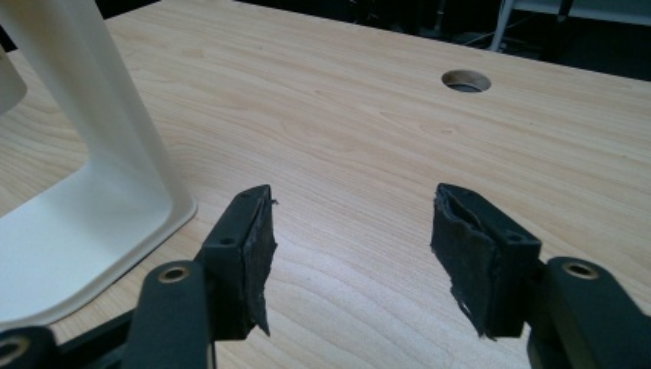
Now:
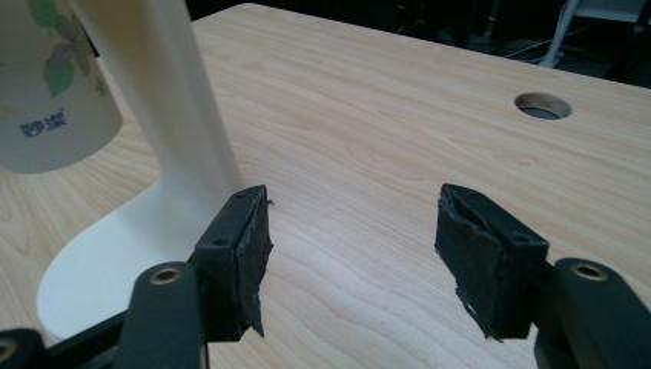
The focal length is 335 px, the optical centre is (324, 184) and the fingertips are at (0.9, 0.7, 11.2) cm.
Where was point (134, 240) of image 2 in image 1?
[59, 223]
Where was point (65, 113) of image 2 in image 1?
out of view
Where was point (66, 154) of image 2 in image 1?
out of view
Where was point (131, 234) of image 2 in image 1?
[56, 217]
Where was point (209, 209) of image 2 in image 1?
[142, 191]
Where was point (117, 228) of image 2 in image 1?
[41, 213]
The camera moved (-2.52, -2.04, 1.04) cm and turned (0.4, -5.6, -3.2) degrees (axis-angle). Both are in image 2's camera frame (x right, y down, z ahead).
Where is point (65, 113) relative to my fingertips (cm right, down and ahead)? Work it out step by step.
In image 1: out of view, so can't triangulate
Depth by eye ≈ 13.3 cm
Right of the camera = (x - centre x) × depth / focal length = (65 - 324) × 13.3 / 335 = -10.3 cm
Down from the camera = (y - centre y) × depth / focal length = (113 - 184) × 13.3 / 335 = -2.8 cm
Offset = (right, down, depth) - fingertips = (-10.3, -2.8, 13.3) - (0.9, 0.7, 11.2) = (-11.2, -3.5, 2.1) cm
Would the fingertips close on that exact spot? no
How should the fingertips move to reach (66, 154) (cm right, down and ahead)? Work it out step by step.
In image 1: out of view, so can't triangulate
Depth by eye ≈ 14.1 cm
Right of the camera = (x - centre x) × depth / focal length = (66 - 324) × 14.1 / 335 = -10.9 cm
Down from the camera = (y - centre y) × depth / focal length = (154 - 184) × 14.1 / 335 = -1.3 cm
Offset = (right, down, depth) - fingertips = (-10.9, -1.3, 14.1) - (0.9, 0.7, 11.2) = (-11.8, -2.0, 2.9) cm
Would the fingertips close on that exact spot? no
